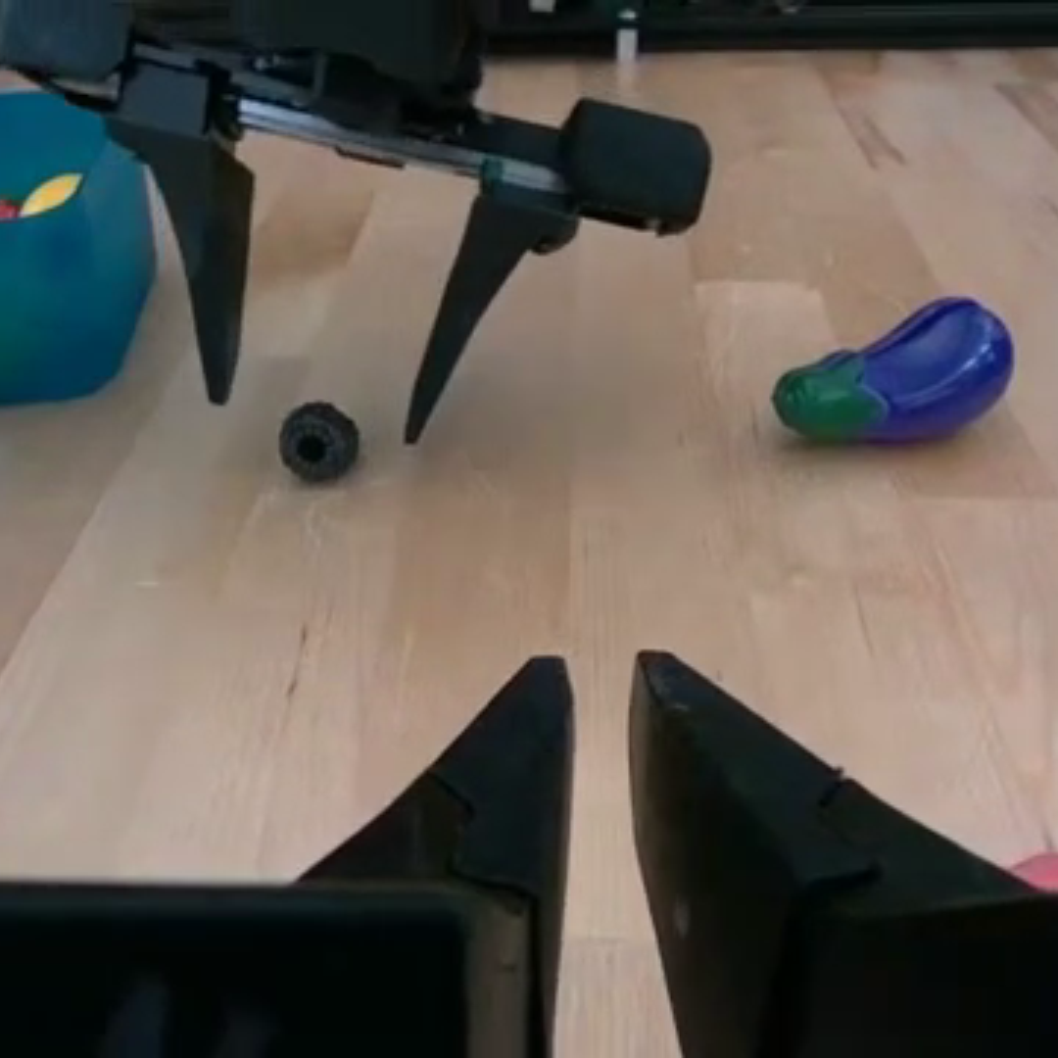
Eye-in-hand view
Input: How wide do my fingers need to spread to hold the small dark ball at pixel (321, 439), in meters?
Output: Roughly 0.023 meters
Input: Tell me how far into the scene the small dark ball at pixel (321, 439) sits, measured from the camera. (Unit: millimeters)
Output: Roughly 279 millimeters
